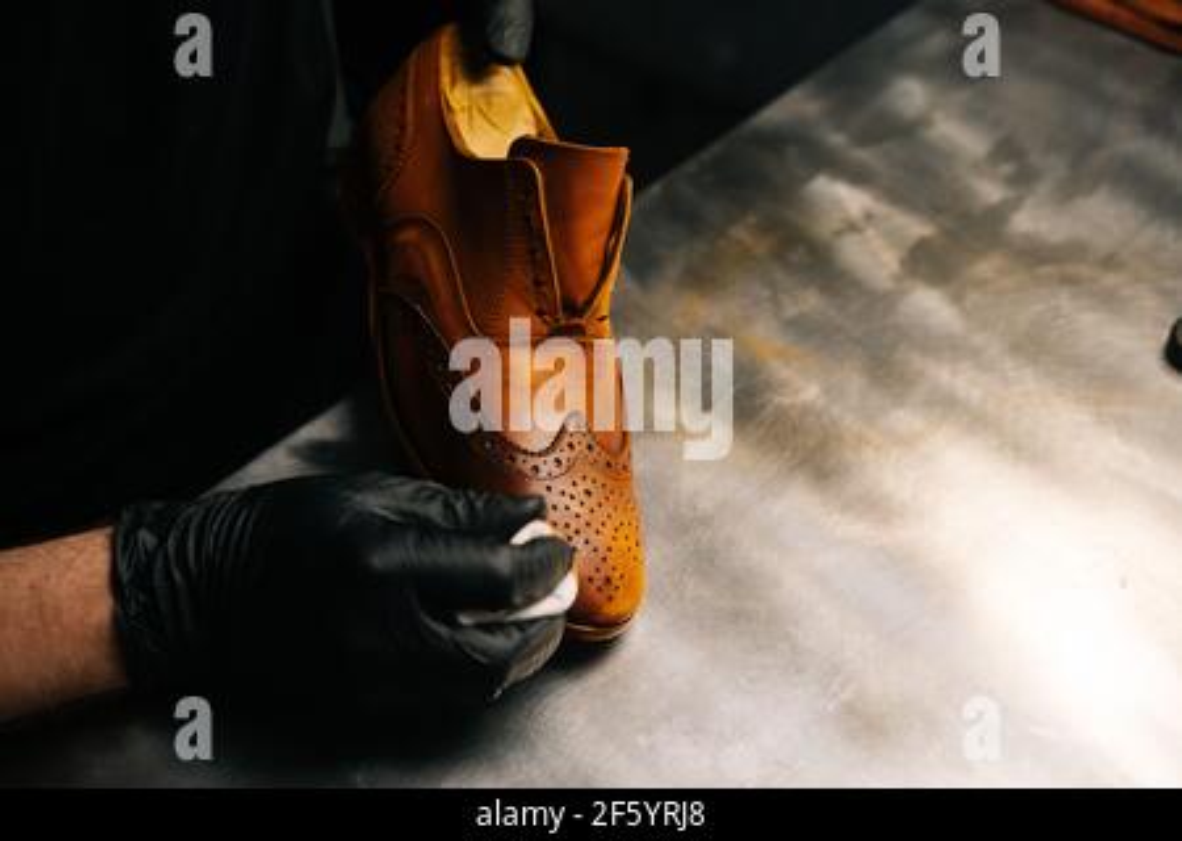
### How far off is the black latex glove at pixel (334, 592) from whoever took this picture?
24.0 in

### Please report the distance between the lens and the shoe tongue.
27.3 in

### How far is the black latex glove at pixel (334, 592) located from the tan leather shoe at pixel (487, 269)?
6.5 in

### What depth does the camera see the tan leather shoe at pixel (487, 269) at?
27.7 in

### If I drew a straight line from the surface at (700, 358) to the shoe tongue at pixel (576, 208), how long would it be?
5.0 in

